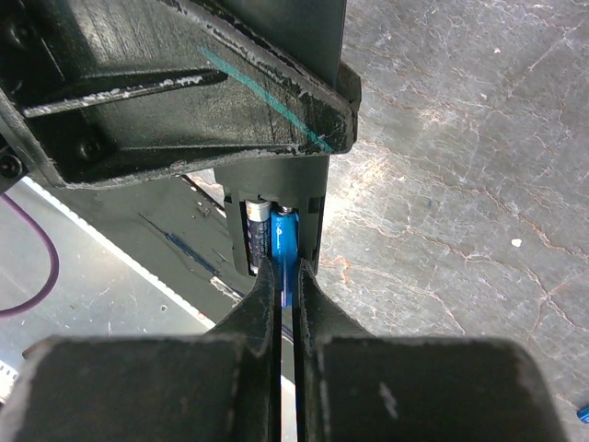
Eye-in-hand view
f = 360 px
Operator: Tell me the distance between the camera and the spot at pixel column 202, row 185. In cm, please.
Robot: roughly 31 centimetres
Operator: The spot at pixel column 269, row 229 is how far from the spot at pixel column 202, row 211? In cm, please.
Robot: roughly 20 centimetres
Operator: Which one is more distant from the lens: the spot at pixel column 278, row 107 or the spot at pixel column 481, row 66?
Robot: the spot at pixel column 481, row 66
Operator: How far are the spot at pixel column 481, row 66 and the spot at pixel column 365, row 119 from each other? In cm, please.
Robot: roughly 8 centimetres
Operator: What distance separates the spot at pixel column 202, row 211 from the camera? In cm, please.
Robot: roughly 32 centimetres
